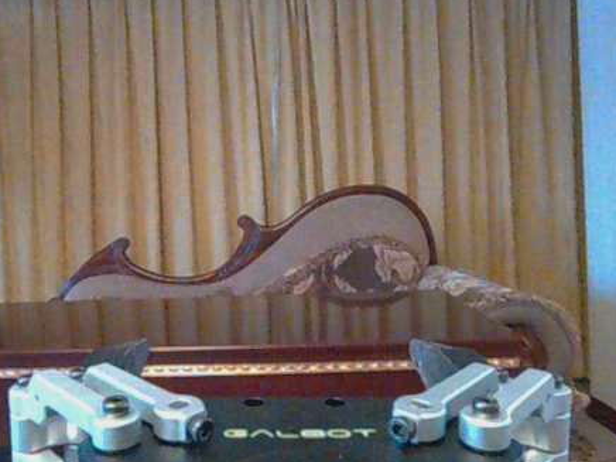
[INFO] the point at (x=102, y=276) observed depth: 2.39 m.
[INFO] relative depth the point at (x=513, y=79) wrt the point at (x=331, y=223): 0.61 m.
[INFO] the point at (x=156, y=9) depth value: 2.89 m.
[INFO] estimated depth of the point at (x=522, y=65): 3.01 m.
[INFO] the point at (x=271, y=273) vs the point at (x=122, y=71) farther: The point at (x=122, y=71).
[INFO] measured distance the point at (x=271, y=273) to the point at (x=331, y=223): 0.33 m.
